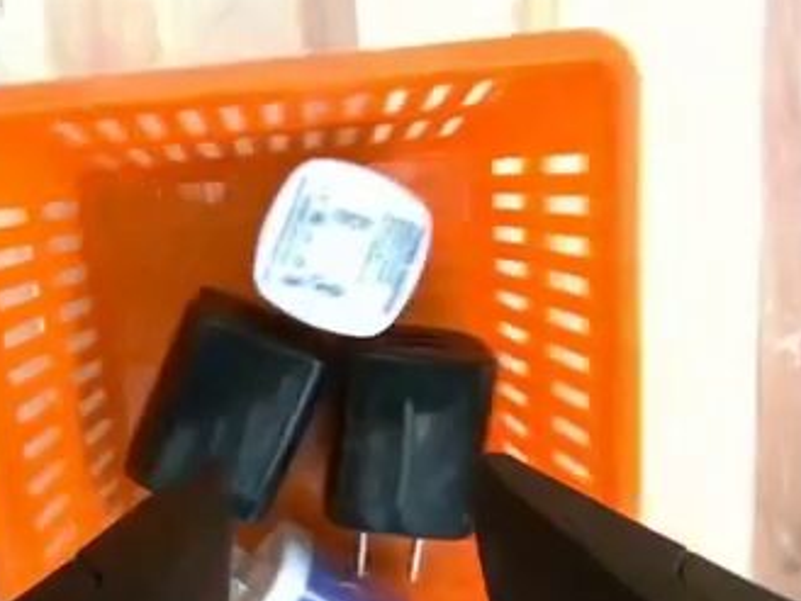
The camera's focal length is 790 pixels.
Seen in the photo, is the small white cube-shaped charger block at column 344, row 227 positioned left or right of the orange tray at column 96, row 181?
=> right
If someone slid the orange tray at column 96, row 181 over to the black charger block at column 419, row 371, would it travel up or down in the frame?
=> down
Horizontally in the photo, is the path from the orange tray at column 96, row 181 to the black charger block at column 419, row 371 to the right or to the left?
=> right
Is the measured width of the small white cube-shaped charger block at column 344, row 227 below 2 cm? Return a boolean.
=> False
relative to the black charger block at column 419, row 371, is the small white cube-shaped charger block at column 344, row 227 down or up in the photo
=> up
